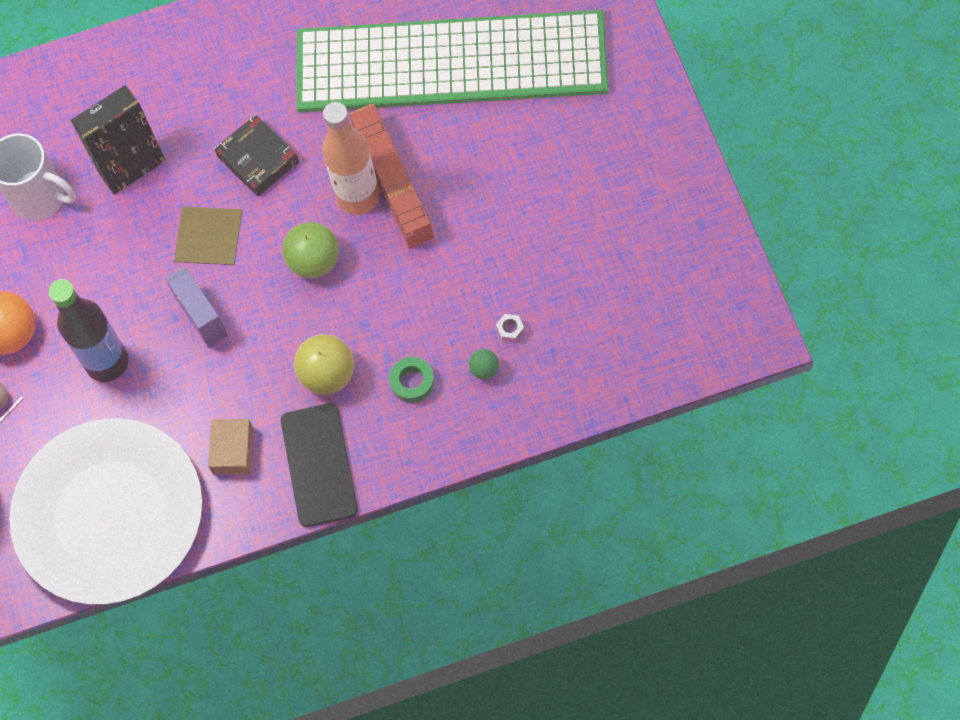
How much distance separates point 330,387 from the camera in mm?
2585

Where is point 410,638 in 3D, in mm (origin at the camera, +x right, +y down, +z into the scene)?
(-121, 484, 3474)

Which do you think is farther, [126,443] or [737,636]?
[126,443]

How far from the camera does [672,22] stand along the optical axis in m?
3.903

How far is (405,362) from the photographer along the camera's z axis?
8.594ft

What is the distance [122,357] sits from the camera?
8.662 feet

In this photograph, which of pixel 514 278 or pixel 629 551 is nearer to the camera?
pixel 514 278

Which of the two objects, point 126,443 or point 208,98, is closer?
point 126,443

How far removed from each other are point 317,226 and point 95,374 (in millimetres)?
352

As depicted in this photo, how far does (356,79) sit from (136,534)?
708 millimetres

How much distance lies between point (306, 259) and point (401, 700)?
2.409 ft

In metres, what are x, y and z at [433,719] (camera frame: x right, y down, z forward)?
(-0.052, 0.402, 2.236)

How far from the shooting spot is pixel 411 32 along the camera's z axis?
9.223ft

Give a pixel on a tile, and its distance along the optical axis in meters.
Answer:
[208,235], 2.729 meters

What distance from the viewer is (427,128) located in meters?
2.771

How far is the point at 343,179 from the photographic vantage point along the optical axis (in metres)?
2.631

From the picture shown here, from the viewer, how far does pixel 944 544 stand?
2.286m

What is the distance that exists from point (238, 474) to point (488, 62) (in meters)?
0.677

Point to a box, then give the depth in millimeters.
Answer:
(196,306), 2618 millimeters
